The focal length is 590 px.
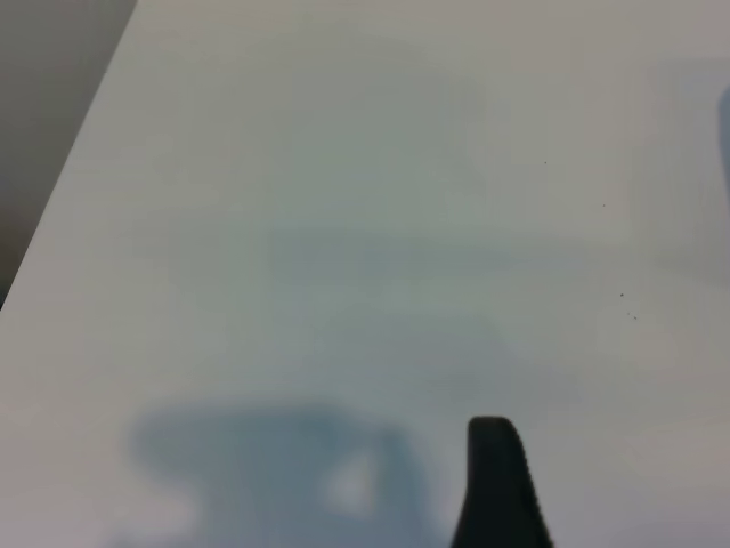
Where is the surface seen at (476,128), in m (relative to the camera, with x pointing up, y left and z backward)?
(0.086, -0.069, -0.390)

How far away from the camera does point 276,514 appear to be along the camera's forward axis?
0.879 ft

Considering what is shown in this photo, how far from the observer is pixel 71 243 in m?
0.343

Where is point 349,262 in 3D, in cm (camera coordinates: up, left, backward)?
(-0.2, 1.3, -33.7)

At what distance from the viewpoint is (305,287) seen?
32.8cm

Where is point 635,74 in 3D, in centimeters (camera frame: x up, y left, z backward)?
(12.9, -18.5, -41.6)

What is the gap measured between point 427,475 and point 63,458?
0.172 metres

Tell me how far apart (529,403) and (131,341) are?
0.208 metres

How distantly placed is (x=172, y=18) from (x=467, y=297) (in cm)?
31.0

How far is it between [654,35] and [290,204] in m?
0.300

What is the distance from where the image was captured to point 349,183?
366 millimetres

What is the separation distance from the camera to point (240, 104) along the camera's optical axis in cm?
40.0

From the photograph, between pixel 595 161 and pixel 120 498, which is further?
pixel 595 161

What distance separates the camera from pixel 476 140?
384mm

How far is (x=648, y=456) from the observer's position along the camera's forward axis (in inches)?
11.10

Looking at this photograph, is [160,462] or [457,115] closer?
[160,462]

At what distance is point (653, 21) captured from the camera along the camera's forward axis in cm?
44.7

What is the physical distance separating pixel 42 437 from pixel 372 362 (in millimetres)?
163

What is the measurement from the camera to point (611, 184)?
1.202 feet

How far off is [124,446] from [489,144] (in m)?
0.273
